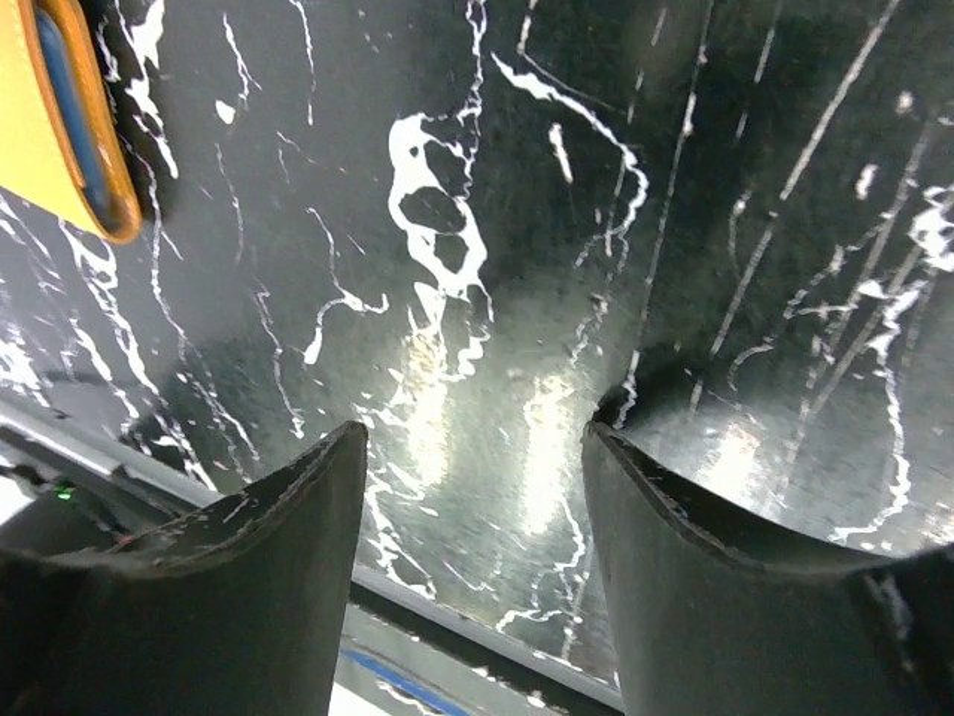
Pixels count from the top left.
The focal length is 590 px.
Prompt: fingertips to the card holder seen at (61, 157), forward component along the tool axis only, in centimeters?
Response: The card holder seen at (61, 157): 6.5 cm.

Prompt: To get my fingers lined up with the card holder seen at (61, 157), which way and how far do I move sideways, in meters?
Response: 0.114 m to the left or so.

